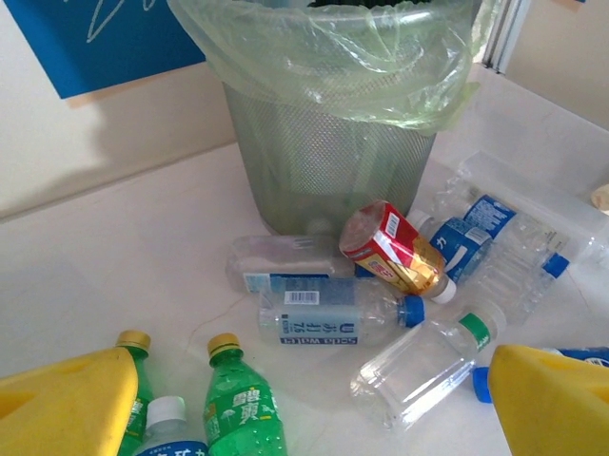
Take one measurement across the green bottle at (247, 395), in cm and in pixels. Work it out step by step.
Real span ≈ 5.3 cm
Edge pixels: (205, 403), (271, 392)
Apparent span = √((271 − 205)² + (403 − 392)²) = 67 px
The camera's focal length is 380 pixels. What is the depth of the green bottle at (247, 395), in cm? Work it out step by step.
Depth = focal length × real span / apparent span = 380 × 5.3 / 67 = 30.1 cm
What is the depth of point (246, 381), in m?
0.310
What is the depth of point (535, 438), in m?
0.076
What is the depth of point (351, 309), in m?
0.347
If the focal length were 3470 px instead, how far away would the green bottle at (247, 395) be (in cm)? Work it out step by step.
Depth = focal length × real span / apparent span = 3470 × 5.3 / 67 = 274.5 cm
